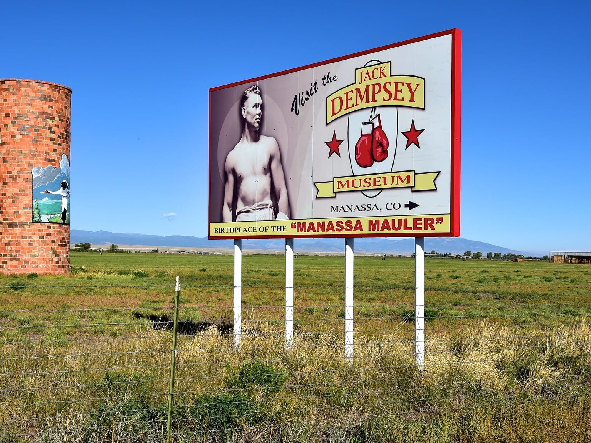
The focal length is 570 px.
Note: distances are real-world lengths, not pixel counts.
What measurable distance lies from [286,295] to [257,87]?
4.29m

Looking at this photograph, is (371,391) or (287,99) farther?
(287,99)

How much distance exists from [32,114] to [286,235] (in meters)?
17.0

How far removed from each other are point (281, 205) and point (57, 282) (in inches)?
593

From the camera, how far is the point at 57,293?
797 inches

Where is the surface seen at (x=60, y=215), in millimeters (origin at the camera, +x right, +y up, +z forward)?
(-9756, 234, 24082)

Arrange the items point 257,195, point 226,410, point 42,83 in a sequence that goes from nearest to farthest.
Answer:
point 226,410 < point 257,195 < point 42,83

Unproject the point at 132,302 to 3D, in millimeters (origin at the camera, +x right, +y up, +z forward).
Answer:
(-5273, -2608, 18590)

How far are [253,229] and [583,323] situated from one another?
22.9ft

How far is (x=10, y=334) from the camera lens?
11225 millimetres

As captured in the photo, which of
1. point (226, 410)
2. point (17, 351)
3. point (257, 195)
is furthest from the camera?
point (257, 195)

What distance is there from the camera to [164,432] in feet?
19.5

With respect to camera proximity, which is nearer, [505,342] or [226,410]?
[226,410]

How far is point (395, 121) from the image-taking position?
9.08 metres

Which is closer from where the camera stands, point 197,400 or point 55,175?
point 197,400

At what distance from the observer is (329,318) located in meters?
13.1

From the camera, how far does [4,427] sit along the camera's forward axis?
6140mm

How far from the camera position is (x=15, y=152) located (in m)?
23.0

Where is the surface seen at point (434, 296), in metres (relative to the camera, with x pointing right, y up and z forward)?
(5.82, -3.14, 23.49)

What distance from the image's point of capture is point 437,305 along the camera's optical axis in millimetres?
19017

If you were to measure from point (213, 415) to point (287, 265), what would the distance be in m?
4.46

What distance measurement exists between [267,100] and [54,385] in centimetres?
655

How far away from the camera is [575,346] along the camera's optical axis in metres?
9.72
